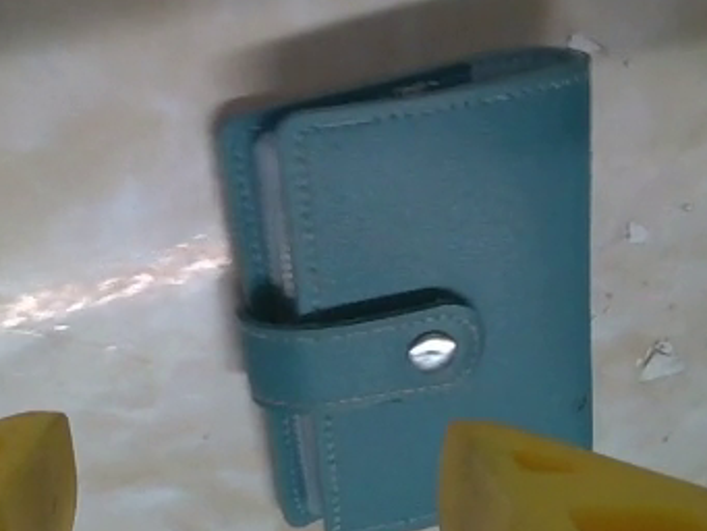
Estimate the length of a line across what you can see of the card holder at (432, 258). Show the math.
True size ~ 7.6 cm
Edges: (239, 325), (590, 274)
Size in the image = sqrt((590 - 239)**2 + (325 - 274)**2) = 355 px
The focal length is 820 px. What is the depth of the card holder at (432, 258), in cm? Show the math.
Distance from the camera = focal length * true size / size in the image = 820 * 7.6 / 355 = 17.6 cm
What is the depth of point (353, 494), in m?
0.180
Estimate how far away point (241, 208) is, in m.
0.166
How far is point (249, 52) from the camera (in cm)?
16.3
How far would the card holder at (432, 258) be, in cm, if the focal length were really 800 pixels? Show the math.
Distance from the camera = focal length * true size / size in the image = 800 * 7.6 / 355 = 17.1 cm
